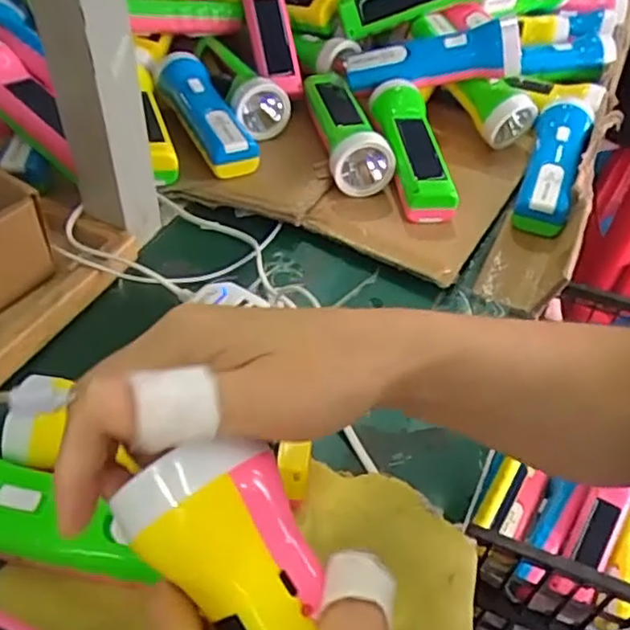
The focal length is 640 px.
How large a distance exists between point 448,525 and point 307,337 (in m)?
0.20

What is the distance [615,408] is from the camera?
0.949 feet

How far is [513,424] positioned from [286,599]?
142 mm

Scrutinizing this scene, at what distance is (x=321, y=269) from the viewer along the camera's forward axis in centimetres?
50.2

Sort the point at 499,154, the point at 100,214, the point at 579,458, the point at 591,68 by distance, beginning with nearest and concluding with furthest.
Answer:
the point at 579,458, the point at 100,214, the point at 499,154, the point at 591,68

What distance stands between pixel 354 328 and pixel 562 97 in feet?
1.65

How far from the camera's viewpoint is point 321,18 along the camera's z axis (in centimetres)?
67.7

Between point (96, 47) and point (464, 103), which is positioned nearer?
point (96, 47)

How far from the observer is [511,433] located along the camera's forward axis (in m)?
0.29

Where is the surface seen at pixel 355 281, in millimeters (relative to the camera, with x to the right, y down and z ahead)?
(32, -26, 498)

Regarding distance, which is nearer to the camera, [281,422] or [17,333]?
[281,422]

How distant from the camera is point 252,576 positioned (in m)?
0.19

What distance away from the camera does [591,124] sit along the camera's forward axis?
0.60 m

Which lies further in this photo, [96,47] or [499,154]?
[499,154]

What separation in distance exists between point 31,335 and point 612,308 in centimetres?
70.1

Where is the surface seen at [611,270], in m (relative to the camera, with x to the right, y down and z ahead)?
(0.649, -0.097, 1.400)

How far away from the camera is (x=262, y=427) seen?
194 mm

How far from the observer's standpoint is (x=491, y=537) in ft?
1.93

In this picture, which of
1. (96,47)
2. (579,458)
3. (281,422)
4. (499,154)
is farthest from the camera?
(499,154)

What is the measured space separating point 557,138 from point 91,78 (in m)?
0.40

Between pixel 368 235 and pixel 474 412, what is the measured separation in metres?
0.27

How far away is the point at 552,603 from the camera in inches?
24.74

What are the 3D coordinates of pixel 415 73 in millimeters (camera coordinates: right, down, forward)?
(94, -226, 599)
